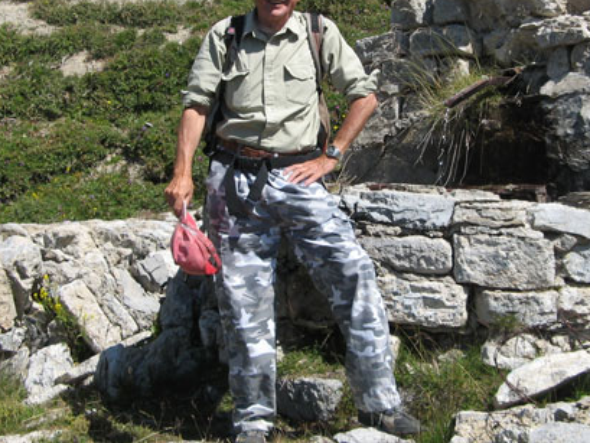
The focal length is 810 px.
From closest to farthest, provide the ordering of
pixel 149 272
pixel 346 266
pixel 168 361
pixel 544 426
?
pixel 544 426 < pixel 346 266 < pixel 168 361 < pixel 149 272

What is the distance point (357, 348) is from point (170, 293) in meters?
1.68

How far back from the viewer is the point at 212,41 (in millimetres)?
4131

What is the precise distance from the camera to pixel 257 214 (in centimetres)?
407

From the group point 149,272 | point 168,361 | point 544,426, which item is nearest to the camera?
point 544,426

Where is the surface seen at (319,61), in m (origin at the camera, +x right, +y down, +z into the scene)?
(0.13, -0.84, 4.19)

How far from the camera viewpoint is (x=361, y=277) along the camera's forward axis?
4062 mm

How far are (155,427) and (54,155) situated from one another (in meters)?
7.15

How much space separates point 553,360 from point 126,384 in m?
2.53

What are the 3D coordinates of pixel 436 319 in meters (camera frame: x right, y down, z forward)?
(0.79, 0.55, 4.51)

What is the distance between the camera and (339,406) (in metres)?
4.33

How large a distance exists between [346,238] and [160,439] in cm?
146

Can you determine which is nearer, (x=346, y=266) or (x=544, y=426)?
(x=544, y=426)

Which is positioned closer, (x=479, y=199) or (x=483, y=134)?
(x=479, y=199)

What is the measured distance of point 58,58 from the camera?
44.6ft

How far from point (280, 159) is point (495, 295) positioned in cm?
142

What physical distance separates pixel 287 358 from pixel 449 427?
1.19m

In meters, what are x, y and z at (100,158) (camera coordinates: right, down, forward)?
(-2.58, -0.86, 11.01)

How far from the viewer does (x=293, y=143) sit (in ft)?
13.5

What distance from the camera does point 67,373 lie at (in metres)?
5.43

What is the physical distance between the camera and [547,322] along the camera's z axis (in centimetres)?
437

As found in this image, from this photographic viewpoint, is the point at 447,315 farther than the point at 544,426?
Yes

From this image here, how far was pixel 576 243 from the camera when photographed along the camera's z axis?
4421 mm
